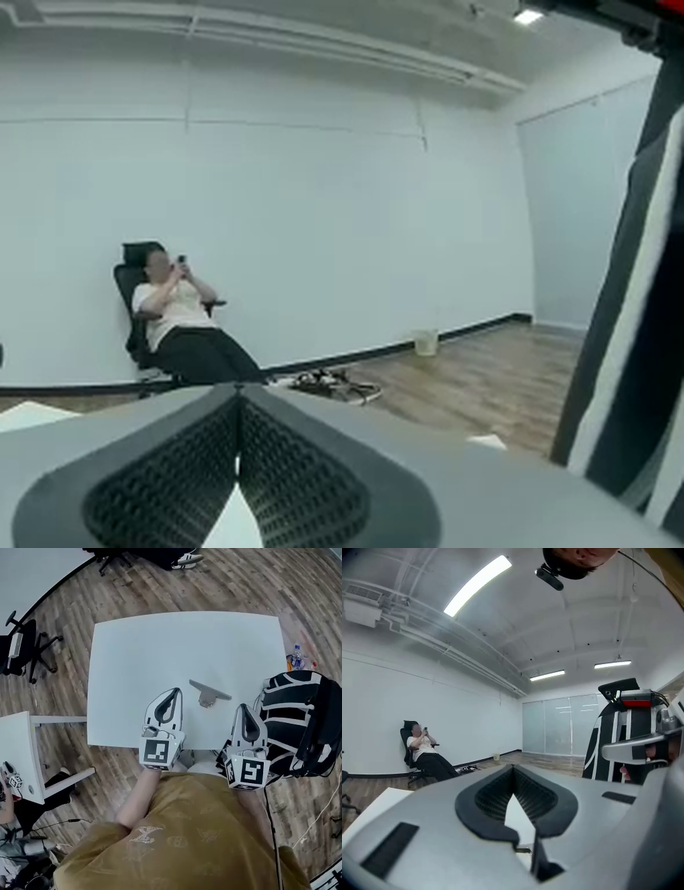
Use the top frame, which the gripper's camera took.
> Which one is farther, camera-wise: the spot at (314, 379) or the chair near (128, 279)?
The spot at (314, 379).
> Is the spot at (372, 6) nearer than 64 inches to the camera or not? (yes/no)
No.
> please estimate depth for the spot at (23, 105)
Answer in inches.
Roughly 64.5 inches.
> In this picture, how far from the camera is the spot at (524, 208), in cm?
Roughly 434.7 centimeters.
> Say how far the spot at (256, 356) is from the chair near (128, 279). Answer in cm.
Roughly 117.7 centimeters.
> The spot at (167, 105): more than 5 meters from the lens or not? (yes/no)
No.
